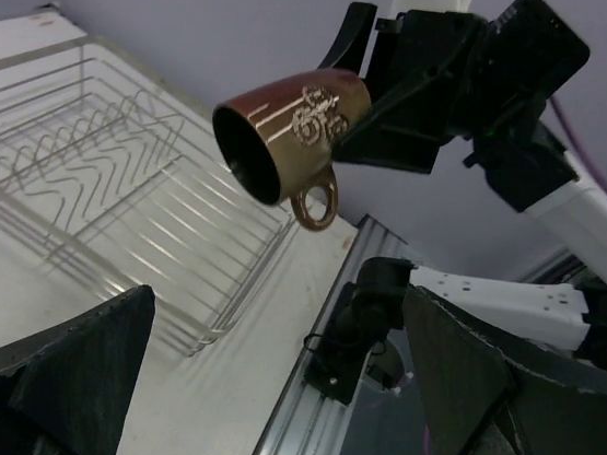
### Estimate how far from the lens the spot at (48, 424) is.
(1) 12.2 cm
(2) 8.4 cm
2

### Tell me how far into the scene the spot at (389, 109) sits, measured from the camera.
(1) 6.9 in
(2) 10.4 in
2

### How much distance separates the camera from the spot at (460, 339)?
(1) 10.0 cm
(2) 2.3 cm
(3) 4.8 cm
1

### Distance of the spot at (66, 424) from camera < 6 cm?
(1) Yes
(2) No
2

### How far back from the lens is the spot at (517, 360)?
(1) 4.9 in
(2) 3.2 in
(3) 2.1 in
2

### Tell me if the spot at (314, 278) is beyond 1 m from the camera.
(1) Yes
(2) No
2

